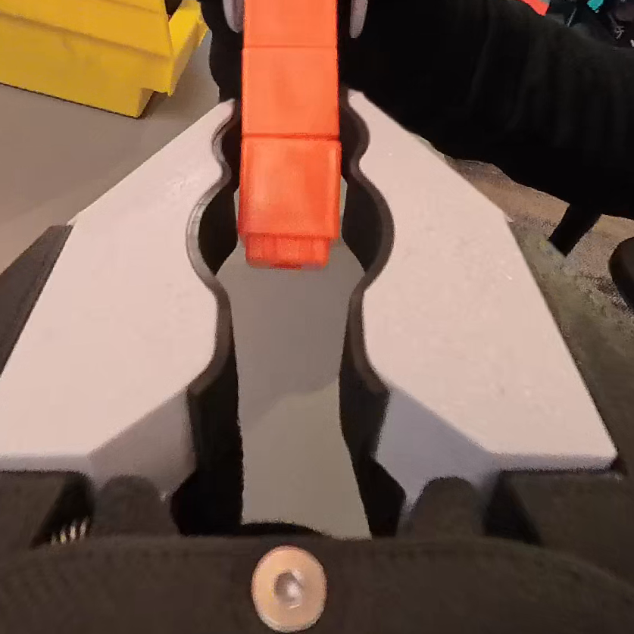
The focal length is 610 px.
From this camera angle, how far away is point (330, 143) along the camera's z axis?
116 millimetres

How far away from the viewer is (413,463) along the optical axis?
0.076 meters

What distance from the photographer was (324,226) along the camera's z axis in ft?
0.376

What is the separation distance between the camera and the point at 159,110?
36.5 centimetres

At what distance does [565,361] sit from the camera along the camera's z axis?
0.077 meters

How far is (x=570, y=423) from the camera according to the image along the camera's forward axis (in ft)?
0.235

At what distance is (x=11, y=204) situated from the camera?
28.8 centimetres
